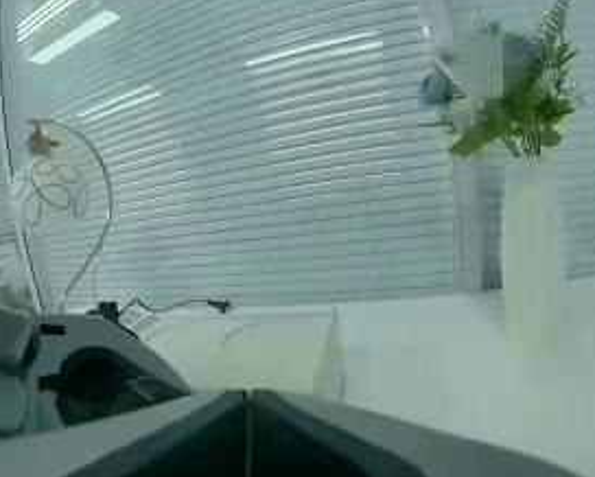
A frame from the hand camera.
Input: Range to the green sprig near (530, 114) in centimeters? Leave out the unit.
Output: 29.1
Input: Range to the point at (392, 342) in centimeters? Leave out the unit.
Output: 43.8
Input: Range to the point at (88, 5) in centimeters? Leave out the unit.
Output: 59.2
